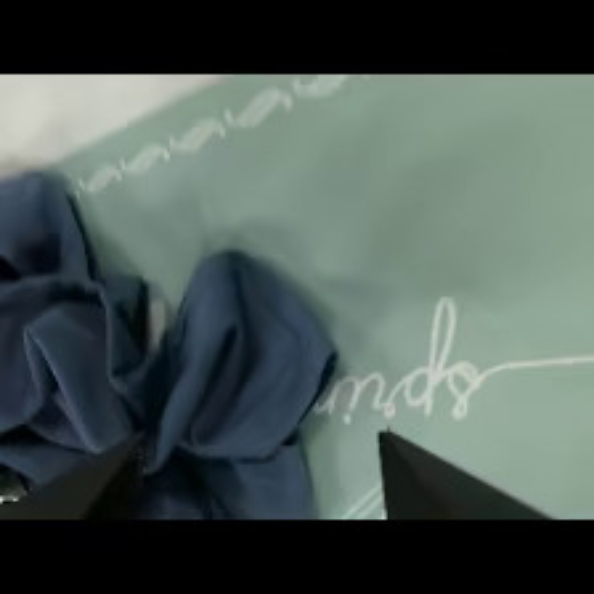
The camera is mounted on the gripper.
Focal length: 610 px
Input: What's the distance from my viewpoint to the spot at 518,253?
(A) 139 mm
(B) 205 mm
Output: (B) 205 mm
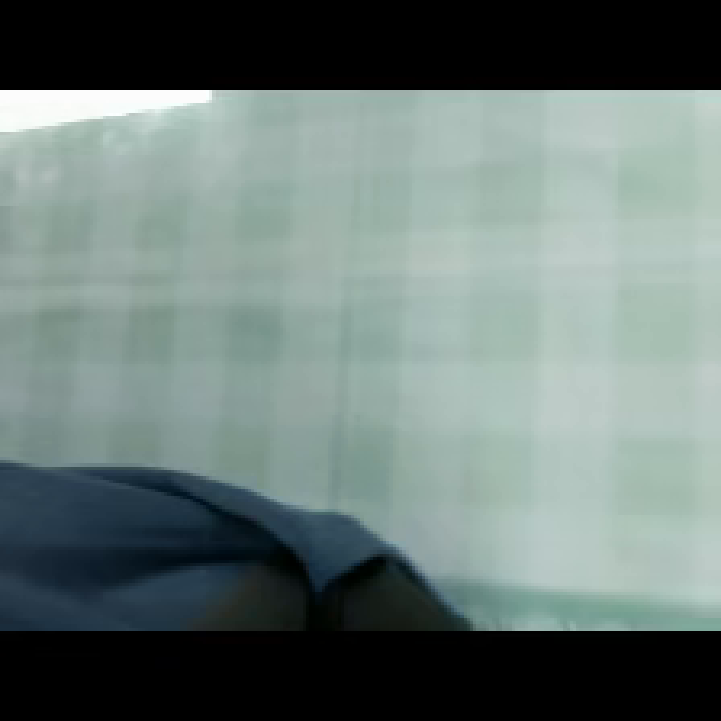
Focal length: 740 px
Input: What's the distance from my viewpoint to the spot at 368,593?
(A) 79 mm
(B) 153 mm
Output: (B) 153 mm
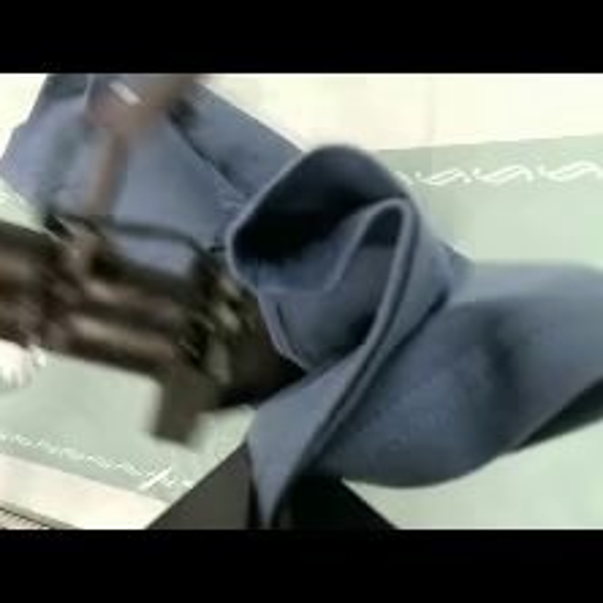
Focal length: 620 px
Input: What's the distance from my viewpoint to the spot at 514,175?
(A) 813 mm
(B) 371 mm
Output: (B) 371 mm
